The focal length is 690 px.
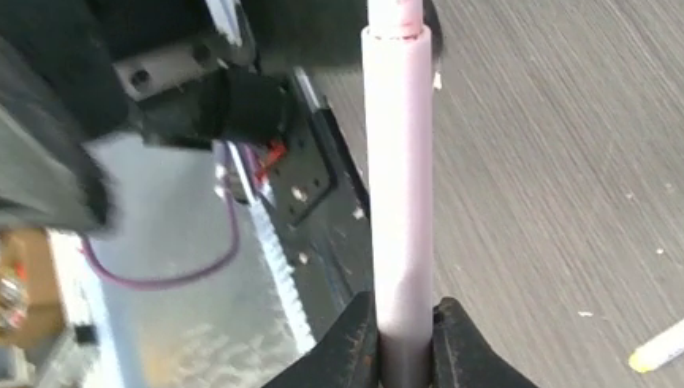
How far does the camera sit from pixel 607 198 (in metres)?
0.369

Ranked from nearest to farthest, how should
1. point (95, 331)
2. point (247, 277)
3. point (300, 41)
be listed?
1. point (300, 41)
2. point (247, 277)
3. point (95, 331)

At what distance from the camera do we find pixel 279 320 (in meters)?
0.599

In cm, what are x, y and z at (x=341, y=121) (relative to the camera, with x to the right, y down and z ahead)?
(0.1, -5.8, 55.6)

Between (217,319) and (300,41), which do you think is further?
(217,319)

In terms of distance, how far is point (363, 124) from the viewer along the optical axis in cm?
53.5

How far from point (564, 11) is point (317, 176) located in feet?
0.783

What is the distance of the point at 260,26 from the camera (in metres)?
0.191

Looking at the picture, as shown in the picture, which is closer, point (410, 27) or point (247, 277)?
point (410, 27)

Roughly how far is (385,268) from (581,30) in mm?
328

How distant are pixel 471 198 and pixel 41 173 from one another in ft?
1.179

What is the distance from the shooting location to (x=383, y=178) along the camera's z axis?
95 millimetres

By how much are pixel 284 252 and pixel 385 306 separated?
0.491 m

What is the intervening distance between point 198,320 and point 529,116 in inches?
16.88

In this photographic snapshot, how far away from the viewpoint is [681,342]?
32.5 cm

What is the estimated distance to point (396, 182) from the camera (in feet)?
0.311

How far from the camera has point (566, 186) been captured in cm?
39.0

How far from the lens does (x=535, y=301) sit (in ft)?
1.318

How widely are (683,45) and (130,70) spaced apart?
27.8cm

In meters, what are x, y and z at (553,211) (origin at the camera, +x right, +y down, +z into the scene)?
(0.126, 0.010, 0.396)

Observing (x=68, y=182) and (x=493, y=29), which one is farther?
(x=493, y=29)

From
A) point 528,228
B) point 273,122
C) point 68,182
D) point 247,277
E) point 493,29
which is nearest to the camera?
point 68,182

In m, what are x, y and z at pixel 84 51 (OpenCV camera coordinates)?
(-0.063, -0.035, 0.178)
